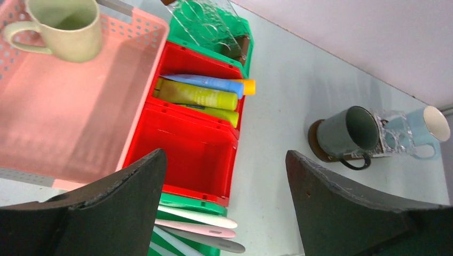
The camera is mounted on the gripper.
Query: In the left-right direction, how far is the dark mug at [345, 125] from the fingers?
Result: About 22.0 centimeters right, I think.
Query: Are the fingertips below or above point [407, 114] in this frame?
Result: The fingertips appear below point [407, 114] in the frame.
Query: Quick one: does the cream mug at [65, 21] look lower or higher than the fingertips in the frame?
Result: The cream mug at [65, 21] is higher in the frame.
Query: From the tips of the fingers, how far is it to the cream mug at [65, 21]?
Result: About 42.3 centimeters.
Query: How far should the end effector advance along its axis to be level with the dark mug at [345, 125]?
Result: About 19.7 centimeters.
